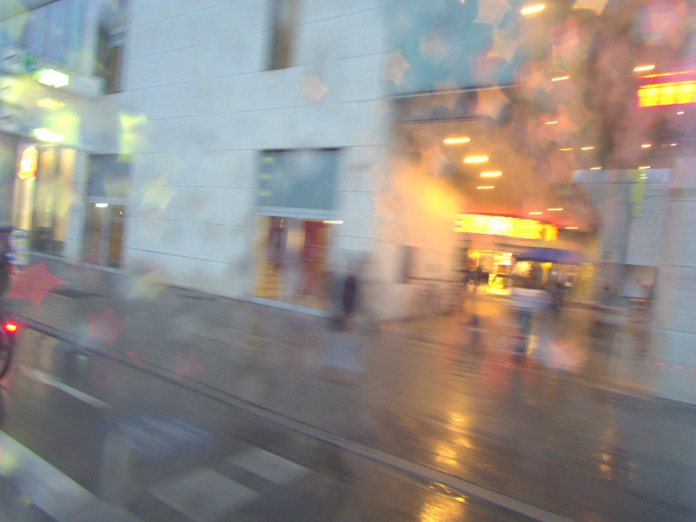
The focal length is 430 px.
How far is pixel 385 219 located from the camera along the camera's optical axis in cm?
921

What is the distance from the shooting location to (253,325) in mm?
8047

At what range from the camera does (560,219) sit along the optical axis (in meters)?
20.3

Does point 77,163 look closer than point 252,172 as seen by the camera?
No

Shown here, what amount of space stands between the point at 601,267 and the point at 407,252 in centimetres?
1956

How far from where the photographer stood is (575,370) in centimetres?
733

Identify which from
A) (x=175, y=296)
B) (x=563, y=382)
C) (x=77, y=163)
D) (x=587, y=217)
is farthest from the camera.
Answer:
(x=587, y=217)

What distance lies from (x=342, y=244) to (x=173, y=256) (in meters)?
5.43

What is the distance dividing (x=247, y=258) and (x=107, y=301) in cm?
315

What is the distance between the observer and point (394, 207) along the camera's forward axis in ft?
31.5

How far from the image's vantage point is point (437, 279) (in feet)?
40.8

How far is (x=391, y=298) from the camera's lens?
32.4 ft

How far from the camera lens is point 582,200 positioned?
55.3 feet

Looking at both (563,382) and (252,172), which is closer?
(563,382)

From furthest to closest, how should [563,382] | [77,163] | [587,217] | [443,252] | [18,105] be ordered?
[587,217], [77,163], [443,252], [18,105], [563,382]

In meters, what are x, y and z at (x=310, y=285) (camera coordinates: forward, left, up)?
(9.27, 0.80, -0.50)

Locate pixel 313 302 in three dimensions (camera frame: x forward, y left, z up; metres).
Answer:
(9.45, 0.74, -0.88)

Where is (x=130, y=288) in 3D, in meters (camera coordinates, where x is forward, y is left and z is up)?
(12.79, 6.38, -0.78)

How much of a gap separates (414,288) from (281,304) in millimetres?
3445

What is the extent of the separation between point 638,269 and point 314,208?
59581 millimetres

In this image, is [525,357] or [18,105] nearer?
[525,357]

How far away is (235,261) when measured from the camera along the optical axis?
10691 millimetres

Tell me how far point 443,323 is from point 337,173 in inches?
182
